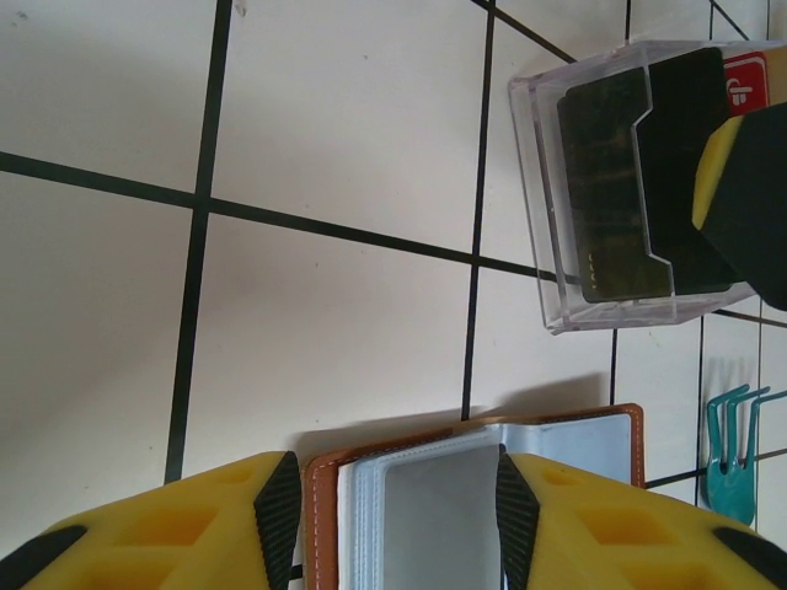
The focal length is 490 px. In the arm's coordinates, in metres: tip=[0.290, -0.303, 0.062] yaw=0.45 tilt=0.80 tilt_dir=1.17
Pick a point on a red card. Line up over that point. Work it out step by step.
Red card: at (744, 70)
Where the gripper would land: (279, 424)
Offset right in the picture: about 0.156 m
Offset up in the picture: about 0.123 m
Picture right, in the arm's axes = (cos(yaw), sin(yaw)) = (cos(0.45), sin(0.45)) = (0.900, 0.435)
Picture up, in the arm's axes = (-sin(yaw), cos(yaw)) = (-0.435, 0.900)
Move = offset right * picture right + offset up * picture up = 0.156 * (0.900, 0.435) + 0.123 * (-0.435, 0.900) = (0.087, 0.179) m
Goal = tip + move = (0.290, -0.303) + (0.087, 0.179) = (0.377, -0.124) m
Length of the move = sqrt(0.087^2 + 0.179^2) = 0.199 m
Already lined up (within 0.02 m)? 0.199 >= 0.02, so no
